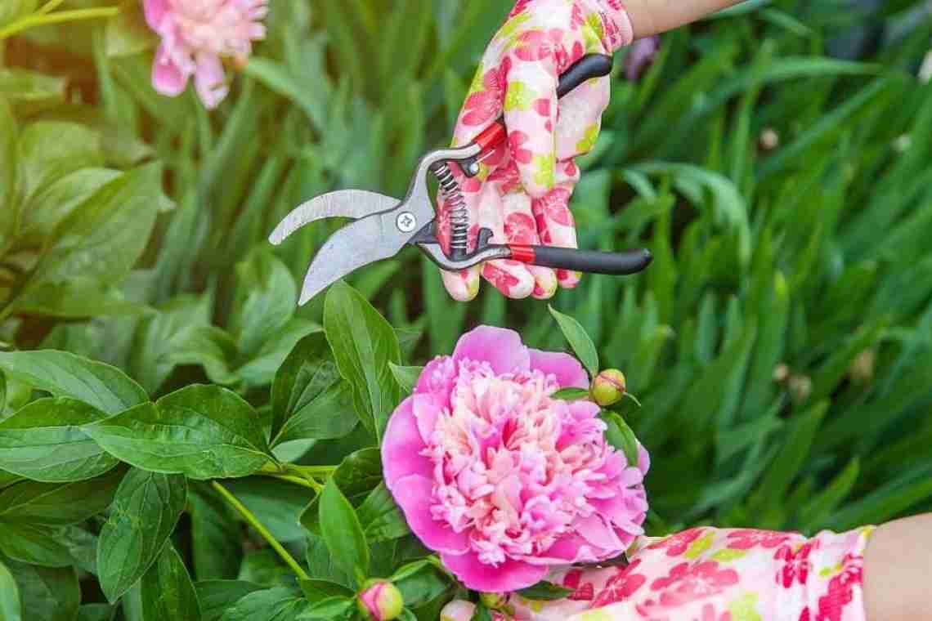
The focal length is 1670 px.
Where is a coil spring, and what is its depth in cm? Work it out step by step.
Position in the image: (454, 208)
Opposite edges: (444, 162), (464, 254)
Size in pixels = √((464 − 444)² + (254 − 162)²) = 94 px
True size ≈ 5.2 cm
Depth = focal length × true size ÷ size in pixels = 1670 × 5.2 ÷ 94 = 92.4 cm
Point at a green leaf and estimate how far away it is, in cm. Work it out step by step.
Position in the image: (188, 434)
Opposite edges: (86, 432), (265, 435)
Size in pixels = √((265 − 86)² + (435 − 432)²) = 179 px
True size ≈ 8.6 cm
Depth = focal length × true size ÷ size in pixels = 1670 × 8.6 ÷ 179 = 80.2 cm
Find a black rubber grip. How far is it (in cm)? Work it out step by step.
Position in the image: (592, 260)
Opposite edges: (534, 257), (650, 264)
Size in pixels = √((650 − 534)² + (264 − 257)²) = 116 px
True size ≈ 6.3 cm
Depth = focal length × true size ÷ size in pixels = 1670 × 6.3 ÷ 116 = 90.7 cm
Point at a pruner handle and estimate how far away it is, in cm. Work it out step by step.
Position in the image: (562, 87)
Opposite edges: (459, 164), (608, 55)
Size in pixels = √((608 − 459)² + (164 − 55)²) = 185 px
True size ≈ 10.6 cm
Depth = focal length × true size ÷ size in pixels = 1670 × 10.6 ÷ 185 = 95.7 cm
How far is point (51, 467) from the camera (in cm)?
80.2
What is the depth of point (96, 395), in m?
0.84
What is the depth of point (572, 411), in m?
0.79
